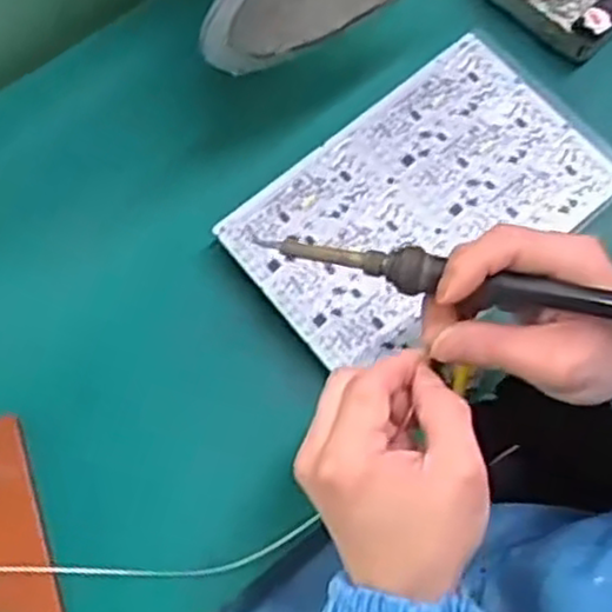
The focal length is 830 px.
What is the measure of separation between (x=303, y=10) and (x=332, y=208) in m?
0.121

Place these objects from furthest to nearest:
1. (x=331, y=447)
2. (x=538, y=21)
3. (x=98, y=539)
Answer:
1. (x=538, y=21)
2. (x=98, y=539)
3. (x=331, y=447)

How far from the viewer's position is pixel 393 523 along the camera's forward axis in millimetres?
356

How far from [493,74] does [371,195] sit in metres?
0.110

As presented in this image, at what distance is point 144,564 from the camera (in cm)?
46.6

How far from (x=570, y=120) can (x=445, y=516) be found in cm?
27.0

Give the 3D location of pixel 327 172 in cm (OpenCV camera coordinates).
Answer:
(1.3, -8.1, 49.8)

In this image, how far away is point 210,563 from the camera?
0.468m

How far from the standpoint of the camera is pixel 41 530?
0.463m

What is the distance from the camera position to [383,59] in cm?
53.9

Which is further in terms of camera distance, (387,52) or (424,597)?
(387,52)

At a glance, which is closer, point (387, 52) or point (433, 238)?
point (433, 238)

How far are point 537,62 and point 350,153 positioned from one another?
0.140 m

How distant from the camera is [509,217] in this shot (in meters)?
0.488

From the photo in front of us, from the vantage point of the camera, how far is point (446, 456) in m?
0.363

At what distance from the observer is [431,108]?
505 mm

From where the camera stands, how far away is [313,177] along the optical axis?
1.630 ft

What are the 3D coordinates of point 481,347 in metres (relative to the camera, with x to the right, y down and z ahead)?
(0.081, 0.019, 0.389)

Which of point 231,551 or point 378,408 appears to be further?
point 231,551

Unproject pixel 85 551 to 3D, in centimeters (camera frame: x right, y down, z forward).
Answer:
(-12.1, 13.3, 46.4)

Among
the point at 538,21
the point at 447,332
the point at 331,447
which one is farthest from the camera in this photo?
the point at 538,21

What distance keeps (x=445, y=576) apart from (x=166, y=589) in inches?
6.88
